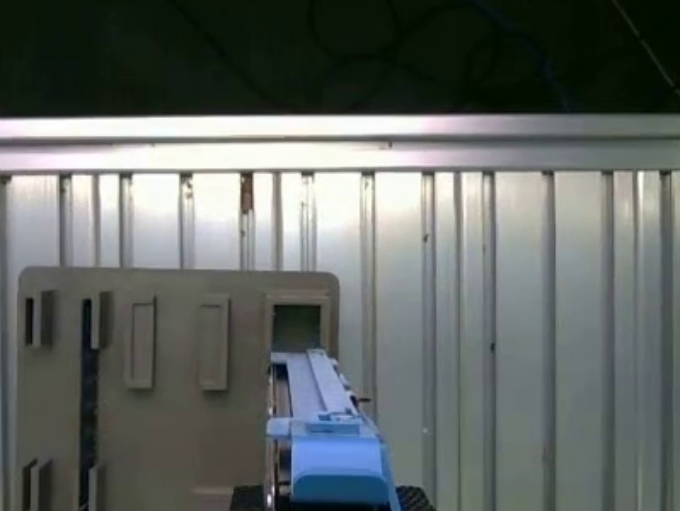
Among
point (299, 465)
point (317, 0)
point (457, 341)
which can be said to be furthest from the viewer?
point (317, 0)

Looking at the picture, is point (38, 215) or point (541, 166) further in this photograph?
point (541, 166)

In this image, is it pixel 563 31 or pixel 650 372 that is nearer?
pixel 650 372

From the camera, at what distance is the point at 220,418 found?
43.1cm

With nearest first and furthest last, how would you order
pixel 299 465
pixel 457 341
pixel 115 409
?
pixel 299 465, pixel 115 409, pixel 457 341

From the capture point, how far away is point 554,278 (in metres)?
0.461

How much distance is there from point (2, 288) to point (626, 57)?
124.3cm

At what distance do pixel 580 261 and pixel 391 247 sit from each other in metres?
0.126

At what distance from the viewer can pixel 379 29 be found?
1.285 metres

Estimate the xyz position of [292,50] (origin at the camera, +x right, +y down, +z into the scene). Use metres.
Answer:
(-0.091, -0.386, 1.270)

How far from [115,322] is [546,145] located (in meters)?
0.305

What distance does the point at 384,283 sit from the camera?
0.451m

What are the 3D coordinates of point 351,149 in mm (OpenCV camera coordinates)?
(7, -70, 449)

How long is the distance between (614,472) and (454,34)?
1.006m

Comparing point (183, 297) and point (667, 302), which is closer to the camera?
point (183, 297)

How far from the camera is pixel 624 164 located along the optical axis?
46.4 centimetres

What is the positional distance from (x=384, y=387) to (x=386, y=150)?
0.156 metres

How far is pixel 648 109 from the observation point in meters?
1.358

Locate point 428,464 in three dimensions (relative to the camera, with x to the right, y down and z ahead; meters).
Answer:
(0.058, 0.138, 0.452)

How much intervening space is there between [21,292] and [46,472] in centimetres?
11.8

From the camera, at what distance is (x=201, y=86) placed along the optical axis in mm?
1254

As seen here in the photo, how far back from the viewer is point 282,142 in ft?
1.461

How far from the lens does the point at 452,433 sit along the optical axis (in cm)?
45.5
